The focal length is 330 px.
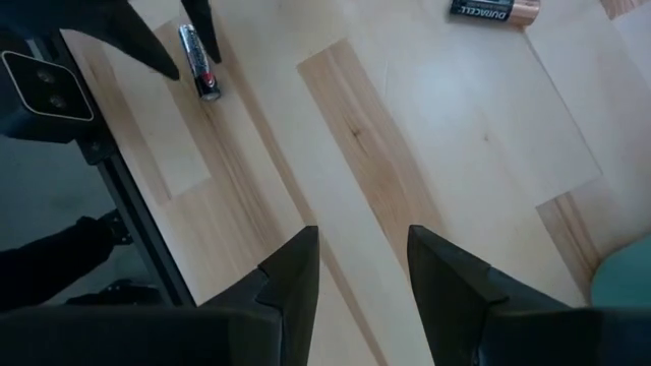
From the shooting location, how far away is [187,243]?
0.233m

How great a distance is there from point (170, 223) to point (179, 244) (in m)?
0.017

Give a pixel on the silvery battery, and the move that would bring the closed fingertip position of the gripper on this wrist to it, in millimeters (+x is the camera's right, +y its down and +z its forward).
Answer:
(200, 61), offset (-96, -101, 107)

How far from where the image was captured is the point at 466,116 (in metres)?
0.206

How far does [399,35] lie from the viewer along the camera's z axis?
21.0cm

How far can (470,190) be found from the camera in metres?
0.206

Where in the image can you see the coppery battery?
(493, 11)

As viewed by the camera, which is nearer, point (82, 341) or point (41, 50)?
point (82, 341)

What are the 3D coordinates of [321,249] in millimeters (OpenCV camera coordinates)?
(-5, 42, 220)

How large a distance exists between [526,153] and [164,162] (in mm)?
241

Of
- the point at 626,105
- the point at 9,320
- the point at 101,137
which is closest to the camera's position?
the point at 9,320

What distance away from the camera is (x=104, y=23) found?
16.1 cm

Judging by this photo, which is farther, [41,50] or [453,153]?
[41,50]

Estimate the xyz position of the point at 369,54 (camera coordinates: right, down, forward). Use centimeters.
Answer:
(2.6, -8.5, 21.3)

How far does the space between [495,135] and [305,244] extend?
16.6 centimetres

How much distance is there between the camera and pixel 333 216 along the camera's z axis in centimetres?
21.8

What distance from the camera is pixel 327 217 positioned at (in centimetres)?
21.9

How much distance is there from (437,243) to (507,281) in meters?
0.023

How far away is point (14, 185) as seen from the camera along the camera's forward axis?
103.3 cm
